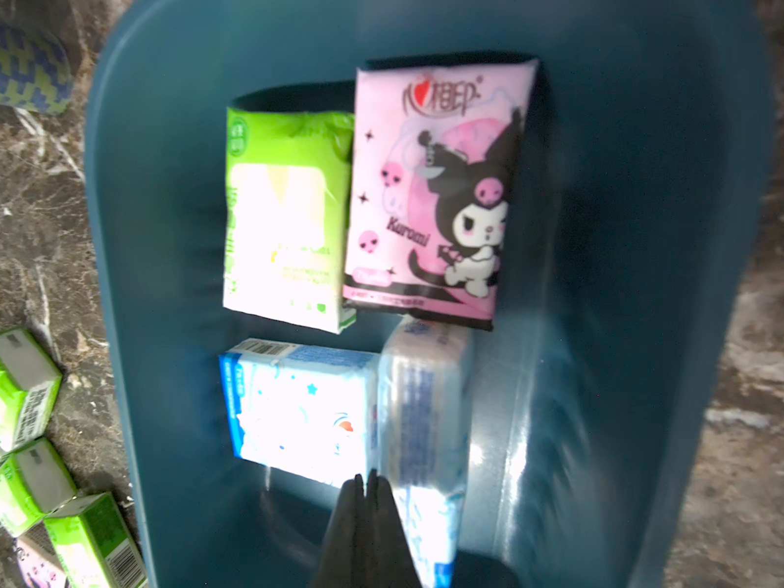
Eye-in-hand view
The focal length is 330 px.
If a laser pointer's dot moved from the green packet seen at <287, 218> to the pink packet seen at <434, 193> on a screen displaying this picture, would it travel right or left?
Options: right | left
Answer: right
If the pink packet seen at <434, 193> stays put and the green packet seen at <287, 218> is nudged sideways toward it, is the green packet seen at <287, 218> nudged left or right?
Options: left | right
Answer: right
